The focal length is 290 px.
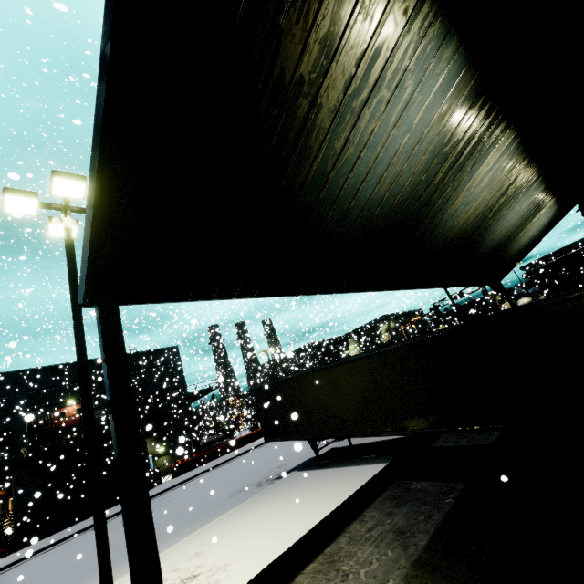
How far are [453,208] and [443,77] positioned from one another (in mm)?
4437

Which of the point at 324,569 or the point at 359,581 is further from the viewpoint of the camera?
the point at 324,569

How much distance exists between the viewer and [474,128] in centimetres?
664

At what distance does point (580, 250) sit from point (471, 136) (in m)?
62.8

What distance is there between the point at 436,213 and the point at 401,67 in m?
4.75

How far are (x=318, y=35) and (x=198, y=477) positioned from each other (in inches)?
1131

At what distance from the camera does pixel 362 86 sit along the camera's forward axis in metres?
4.37

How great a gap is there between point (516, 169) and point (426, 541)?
10.8 metres

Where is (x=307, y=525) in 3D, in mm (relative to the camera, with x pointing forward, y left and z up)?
(7512, -411, -5998)

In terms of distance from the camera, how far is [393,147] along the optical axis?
560cm

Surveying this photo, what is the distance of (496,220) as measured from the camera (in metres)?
11.6

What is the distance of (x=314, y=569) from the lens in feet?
21.5

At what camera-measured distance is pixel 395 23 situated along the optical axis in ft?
13.1

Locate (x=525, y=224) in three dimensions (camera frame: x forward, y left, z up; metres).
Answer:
(14.21, -11.35, 3.31)

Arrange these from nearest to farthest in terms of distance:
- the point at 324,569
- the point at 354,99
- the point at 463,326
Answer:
the point at 354,99, the point at 324,569, the point at 463,326

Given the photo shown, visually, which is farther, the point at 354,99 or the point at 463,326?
the point at 463,326

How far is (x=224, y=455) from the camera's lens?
99.1ft

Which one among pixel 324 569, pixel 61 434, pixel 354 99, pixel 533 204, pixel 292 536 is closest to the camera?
pixel 354 99

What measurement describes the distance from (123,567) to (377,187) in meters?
14.8

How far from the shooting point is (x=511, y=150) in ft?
27.4

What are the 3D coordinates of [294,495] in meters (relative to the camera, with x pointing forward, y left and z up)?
(10.12, -0.08, -7.07)

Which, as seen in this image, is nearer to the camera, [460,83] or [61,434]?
[460,83]

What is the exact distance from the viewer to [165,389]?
37.9 metres
